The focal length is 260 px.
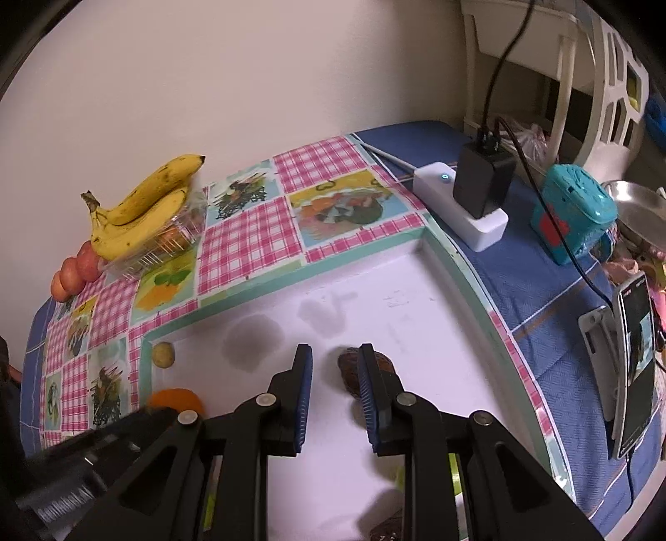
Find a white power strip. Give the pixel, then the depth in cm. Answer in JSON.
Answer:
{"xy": [480, 233], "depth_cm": 20.7}

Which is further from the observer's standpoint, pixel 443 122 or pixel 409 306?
pixel 443 122

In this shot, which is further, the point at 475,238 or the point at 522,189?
the point at 522,189

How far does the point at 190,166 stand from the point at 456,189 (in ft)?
1.028

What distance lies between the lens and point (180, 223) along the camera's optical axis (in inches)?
10.86

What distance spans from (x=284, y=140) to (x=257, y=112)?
0.225 ft

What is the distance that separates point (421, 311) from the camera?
0.648ft

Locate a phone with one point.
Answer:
(635, 366)

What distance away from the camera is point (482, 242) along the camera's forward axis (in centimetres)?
21.4

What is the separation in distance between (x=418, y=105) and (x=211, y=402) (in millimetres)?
549

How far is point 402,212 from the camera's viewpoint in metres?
0.252

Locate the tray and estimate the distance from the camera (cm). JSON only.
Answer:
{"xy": [416, 316], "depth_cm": 19.6}

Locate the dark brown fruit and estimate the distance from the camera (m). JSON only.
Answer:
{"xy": [349, 373], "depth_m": 0.165}

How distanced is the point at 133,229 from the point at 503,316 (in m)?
0.426

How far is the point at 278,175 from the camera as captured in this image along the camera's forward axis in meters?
0.357

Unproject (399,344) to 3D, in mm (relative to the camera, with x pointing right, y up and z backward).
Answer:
(52, -45, -187)

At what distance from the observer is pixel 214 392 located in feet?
0.629

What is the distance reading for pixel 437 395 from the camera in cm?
16.1

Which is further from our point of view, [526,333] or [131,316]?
[131,316]

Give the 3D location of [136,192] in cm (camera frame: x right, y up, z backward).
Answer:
(-26.9, 12.9, -25.9)

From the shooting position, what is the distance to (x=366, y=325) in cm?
20.1
